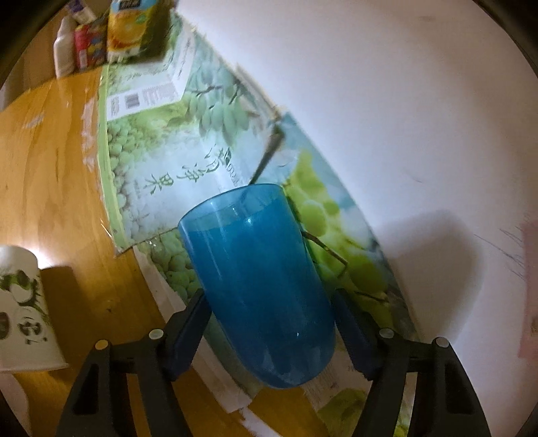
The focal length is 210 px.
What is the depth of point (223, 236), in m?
0.090
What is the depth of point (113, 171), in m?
0.141
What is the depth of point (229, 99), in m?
0.123
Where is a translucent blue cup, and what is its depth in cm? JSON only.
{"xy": [251, 260], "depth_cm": 9.0}
